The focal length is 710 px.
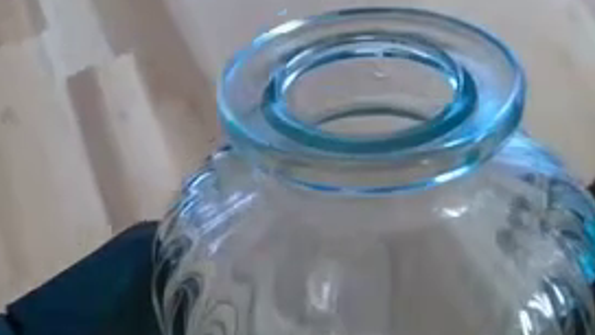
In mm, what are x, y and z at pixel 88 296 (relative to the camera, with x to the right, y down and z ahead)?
(-23, 14, 79)

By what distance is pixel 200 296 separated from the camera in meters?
0.09

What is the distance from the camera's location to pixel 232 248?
3.56 inches

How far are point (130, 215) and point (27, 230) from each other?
0.06 m

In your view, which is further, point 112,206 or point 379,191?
point 112,206

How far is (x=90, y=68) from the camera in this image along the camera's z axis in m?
0.44

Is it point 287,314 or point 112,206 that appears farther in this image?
point 112,206

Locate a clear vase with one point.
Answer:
(379, 261)

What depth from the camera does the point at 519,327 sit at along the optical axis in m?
0.09

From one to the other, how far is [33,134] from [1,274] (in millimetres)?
85

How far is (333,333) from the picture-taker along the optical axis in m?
0.09

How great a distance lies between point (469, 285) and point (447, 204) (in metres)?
0.01

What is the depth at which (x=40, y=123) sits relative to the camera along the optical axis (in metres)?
0.42

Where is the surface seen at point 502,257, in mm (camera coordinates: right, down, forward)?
(25, 11, 88)

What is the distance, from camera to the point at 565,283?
90 mm

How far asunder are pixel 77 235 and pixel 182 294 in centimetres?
32.1

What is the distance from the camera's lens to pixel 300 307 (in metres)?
0.09

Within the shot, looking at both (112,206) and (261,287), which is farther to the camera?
(112,206)
